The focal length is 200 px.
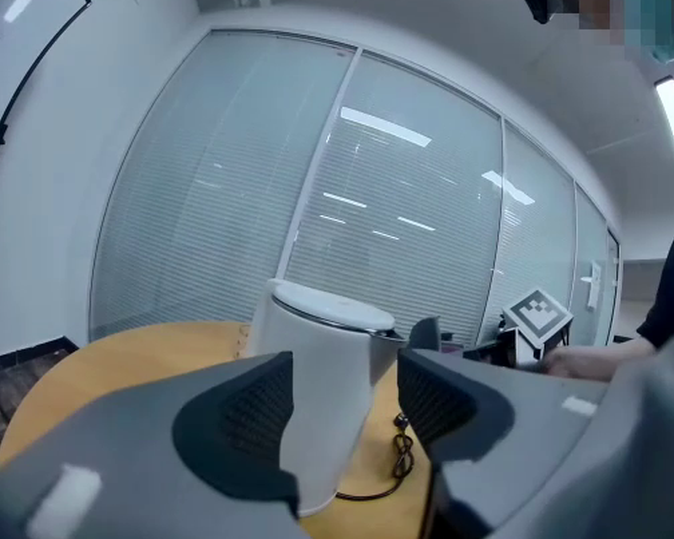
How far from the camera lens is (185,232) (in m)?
0.821

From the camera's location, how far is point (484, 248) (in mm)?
971

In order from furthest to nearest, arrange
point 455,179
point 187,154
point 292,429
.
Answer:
1. point 455,179
2. point 187,154
3. point 292,429

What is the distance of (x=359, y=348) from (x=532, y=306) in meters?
0.219

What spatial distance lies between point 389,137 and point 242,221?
845 mm

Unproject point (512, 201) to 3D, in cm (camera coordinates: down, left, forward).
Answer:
(-42.9, -112.9, 98.4)

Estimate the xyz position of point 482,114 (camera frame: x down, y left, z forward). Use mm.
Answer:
(-1066, -988, 958)

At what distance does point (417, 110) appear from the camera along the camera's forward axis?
913 millimetres

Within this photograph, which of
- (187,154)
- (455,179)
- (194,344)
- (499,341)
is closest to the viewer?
(499,341)

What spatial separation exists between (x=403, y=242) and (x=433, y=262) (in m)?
0.196

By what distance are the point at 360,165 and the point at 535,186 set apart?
135.0 centimetres

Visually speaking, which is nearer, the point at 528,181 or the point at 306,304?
the point at 306,304

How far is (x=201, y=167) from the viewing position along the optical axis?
81.7cm

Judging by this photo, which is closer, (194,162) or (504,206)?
(194,162)

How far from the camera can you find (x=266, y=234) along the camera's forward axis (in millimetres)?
868

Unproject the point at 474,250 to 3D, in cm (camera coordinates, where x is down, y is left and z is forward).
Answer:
(-9.6, -75.2, 96.4)

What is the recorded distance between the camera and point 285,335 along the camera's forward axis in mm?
165

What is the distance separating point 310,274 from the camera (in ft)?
2.934

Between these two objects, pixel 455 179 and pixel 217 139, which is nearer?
pixel 217 139

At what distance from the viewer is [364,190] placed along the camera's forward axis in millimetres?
900

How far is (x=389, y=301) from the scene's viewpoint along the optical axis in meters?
0.926

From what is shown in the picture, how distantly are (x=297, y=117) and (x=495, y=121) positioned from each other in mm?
1364

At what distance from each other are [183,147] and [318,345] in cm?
121.1
